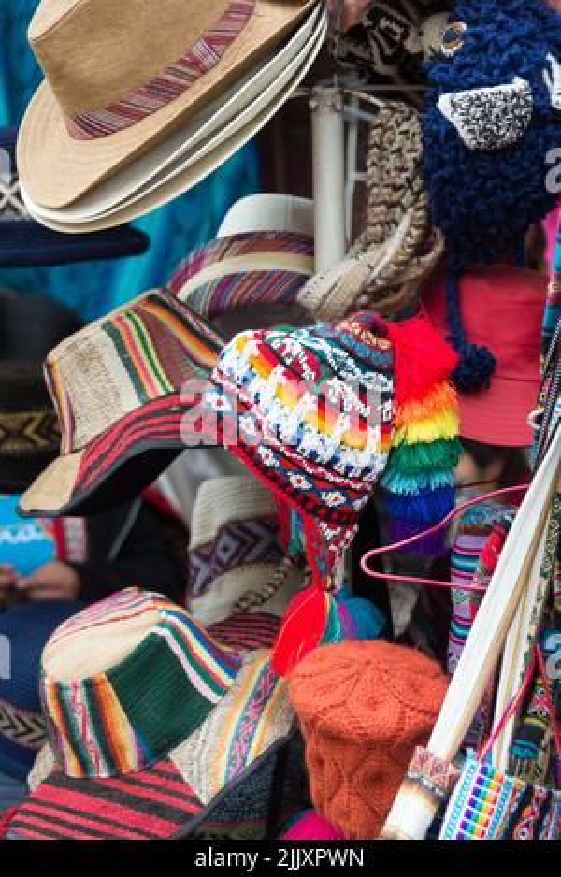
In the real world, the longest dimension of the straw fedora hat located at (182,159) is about 0.35 m.
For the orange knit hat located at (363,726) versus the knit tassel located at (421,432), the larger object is the knit tassel.
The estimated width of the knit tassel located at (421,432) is 0.06 m.
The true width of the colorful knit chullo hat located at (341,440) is 0.21 m.
